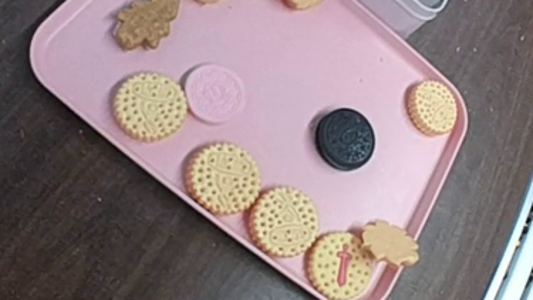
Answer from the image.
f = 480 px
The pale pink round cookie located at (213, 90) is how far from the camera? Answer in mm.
330 millimetres
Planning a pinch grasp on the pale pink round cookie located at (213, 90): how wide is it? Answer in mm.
41 millimetres
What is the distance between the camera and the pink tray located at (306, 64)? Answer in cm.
36.7 centimetres
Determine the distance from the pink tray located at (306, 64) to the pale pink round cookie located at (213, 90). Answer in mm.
79 millimetres
